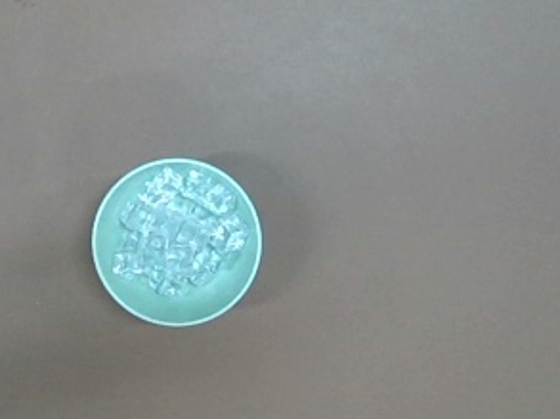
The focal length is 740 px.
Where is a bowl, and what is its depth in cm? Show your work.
Pixel: (201, 303)
Endpoints: (92, 242), (260, 242)
Size in pixels = 260 - 92 = 168 px
Physical size: about 13.5 cm
Distance from the camera = focal length * physical size / size in pixels = 740 * 13.5 / 168 = 59.5 cm
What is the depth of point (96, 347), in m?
0.648
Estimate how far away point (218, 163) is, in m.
0.636
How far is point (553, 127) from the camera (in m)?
0.636
